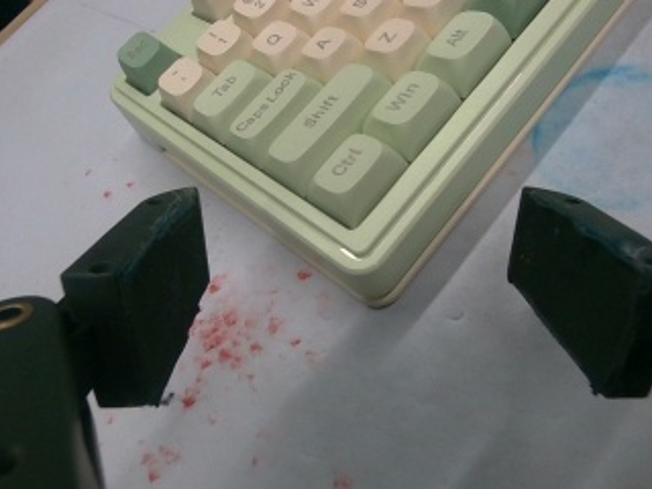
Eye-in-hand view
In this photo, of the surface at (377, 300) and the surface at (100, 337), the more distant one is the surface at (377, 300).
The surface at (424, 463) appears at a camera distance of 5.7 inches.
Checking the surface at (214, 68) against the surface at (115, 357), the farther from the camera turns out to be the surface at (214, 68).
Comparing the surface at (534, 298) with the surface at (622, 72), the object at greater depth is the surface at (622, 72).
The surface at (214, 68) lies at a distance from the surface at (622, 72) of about 7.6 inches.
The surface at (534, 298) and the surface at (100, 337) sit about 3.6 inches from each other.
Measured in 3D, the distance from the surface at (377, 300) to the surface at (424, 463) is 2.3 inches.
